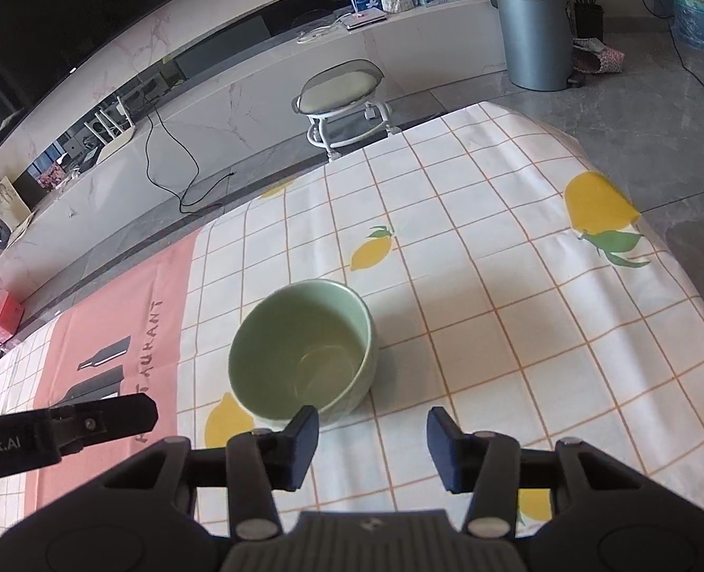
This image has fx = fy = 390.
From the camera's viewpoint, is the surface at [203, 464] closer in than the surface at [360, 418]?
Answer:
Yep
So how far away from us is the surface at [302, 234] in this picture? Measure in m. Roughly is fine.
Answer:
0.37 meters
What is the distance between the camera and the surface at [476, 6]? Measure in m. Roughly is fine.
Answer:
1.03 meters
